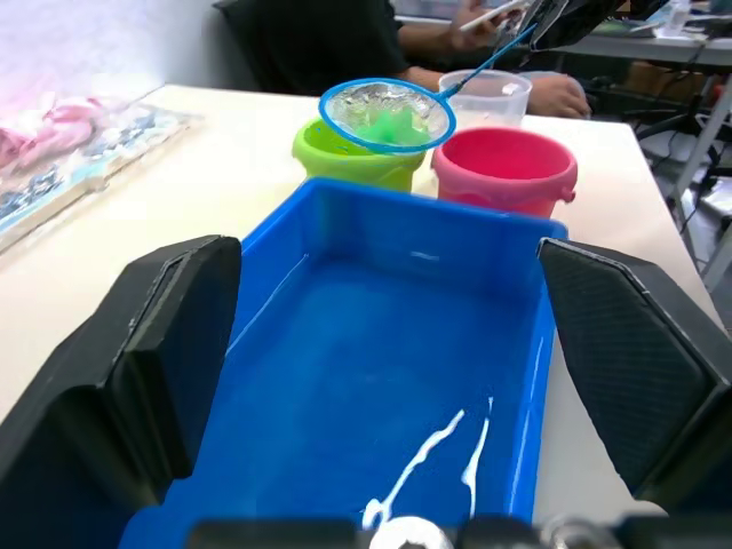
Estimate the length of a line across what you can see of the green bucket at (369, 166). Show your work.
Real size ~ 9.8 cm
Edge pixels: (294, 141), (411, 180)
Size in pixels = sqrt((411 - 294)**2 + (180 - 141)**2) = 123 px
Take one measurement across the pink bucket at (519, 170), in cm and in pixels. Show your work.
Real size ~ 10.7 cm
Edge pixels: (434, 157), (576, 180)
Size in pixels = sqrt((576 - 434)**2 + (180 - 157)**2) = 144 px
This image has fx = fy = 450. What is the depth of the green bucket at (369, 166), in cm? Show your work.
Depth = focal length * real size / size in pixels = 450 * 9.8 / 123 = 35.9 cm
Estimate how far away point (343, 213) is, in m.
0.342
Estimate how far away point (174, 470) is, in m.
0.068
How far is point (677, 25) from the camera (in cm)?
106.1
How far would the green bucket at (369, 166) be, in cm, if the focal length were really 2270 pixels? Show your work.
Depth = focal length * real size / size in pixels = 2270 * 9.8 / 123 = 180.9 cm
